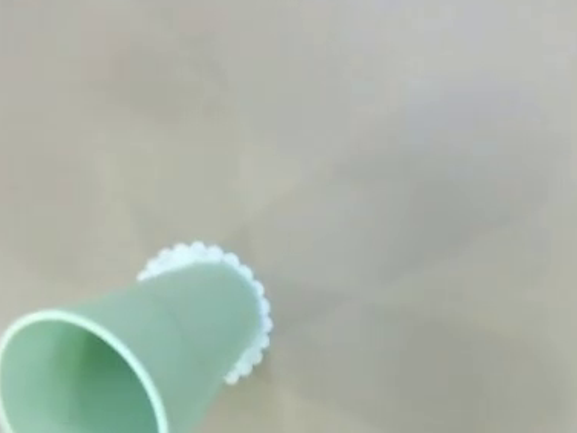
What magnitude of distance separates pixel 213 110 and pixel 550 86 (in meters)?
0.201

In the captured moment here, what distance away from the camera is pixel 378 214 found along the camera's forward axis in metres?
0.324

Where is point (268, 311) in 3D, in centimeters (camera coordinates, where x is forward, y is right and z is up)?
(34.7, -1.3, -5.9)

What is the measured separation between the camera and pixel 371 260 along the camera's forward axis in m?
0.328

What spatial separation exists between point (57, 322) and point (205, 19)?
206 mm

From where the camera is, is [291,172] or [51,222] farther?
[51,222]

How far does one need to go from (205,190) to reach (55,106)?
13.0 centimetres

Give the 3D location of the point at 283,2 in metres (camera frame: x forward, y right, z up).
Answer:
(0.322, -0.003, 0.130)

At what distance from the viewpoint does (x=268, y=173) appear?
337 millimetres

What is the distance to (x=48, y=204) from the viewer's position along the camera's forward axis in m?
0.377

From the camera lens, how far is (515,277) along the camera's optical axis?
30.8 cm

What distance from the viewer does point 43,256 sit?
384 mm

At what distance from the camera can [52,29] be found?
0.361m

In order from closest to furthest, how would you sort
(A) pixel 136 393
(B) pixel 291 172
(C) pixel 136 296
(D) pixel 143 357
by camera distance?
(D) pixel 143 357 → (C) pixel 136 296 → (A) pixel 136 393 → (B) pixel 291 172

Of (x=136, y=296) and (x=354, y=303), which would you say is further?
(x=354, y=303)

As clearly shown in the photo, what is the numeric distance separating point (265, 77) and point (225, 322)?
0.146 metres

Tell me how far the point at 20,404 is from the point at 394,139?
0.793 ft

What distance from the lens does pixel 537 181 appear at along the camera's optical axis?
0.981ft

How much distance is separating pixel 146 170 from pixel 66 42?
0.371 ft

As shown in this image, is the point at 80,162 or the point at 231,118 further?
the point at 80,162

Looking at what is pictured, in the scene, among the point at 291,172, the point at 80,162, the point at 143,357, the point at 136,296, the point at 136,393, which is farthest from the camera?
the point at 80,162

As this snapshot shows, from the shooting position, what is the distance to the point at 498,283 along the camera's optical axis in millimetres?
311

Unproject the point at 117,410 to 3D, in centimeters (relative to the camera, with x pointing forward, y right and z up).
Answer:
(27.5, -9.2, -10.2)
